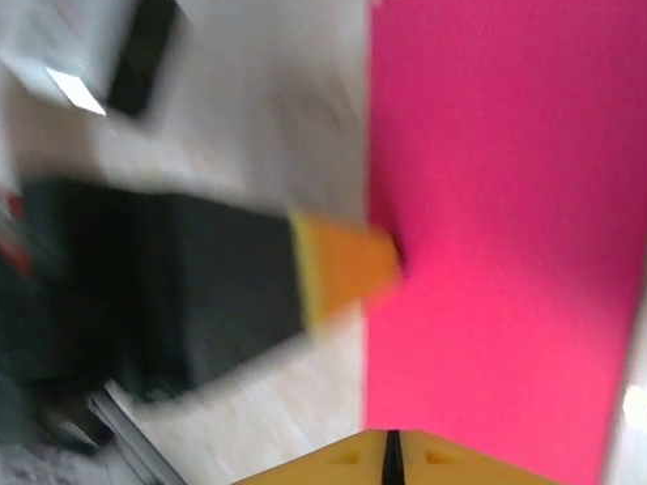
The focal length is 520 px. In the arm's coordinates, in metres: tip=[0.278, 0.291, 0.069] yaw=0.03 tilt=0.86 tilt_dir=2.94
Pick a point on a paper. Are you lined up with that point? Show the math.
Paper: at (523, 190)
Where the gripper would land if lowered straight down: (566, 356)
Error right in the picture ≈ -0.016 m
Error up in the picture ≈ 0.040 m
Picture right, in the arm's axes = (cos(yaw), sin(yaw)) = (cos(0.03), sin(0.03)) = (1.000, 0.030)
Picture up, in the arm's axes = (-sin(yaw), cos(yaw)) = (-0.030, 1.000)
Move = error right * picture right + error up * picture up = -0.016 * (1.000, 0.030) + 0.040 * (-0.030, 1.000) = (-0.017, 0.040) m
New position = tip + move = (0.278, 0.291) + (-0.017, 0.040) = (0.261, 0.331) m
Length of the move = sqrt((-0.017)^2 + 0.040^2) = 0.043 m
Lined up (within 0.02 m)? 0.043 >= 0.02, so no
